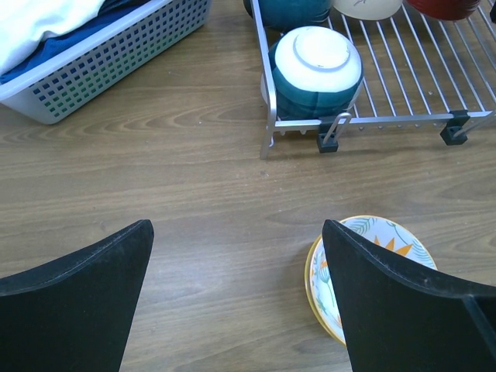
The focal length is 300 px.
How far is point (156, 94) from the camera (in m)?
0.41
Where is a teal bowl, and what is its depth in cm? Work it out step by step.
Position in the image: (315, 63)
Edge pixels: (310, 27), (324, 116)
Size in the image = sqrt((324 - 310)^2 + (116 - 27)^2) = 90 px
Actual size: about 9.5 cm
Depth = focal length * actual size / size in the image = 300 * 9.5 / 90 = 31.7 cm
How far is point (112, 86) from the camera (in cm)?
40.8
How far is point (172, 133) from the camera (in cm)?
38.5
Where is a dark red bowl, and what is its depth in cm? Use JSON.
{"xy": [448, 15], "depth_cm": 42.4}
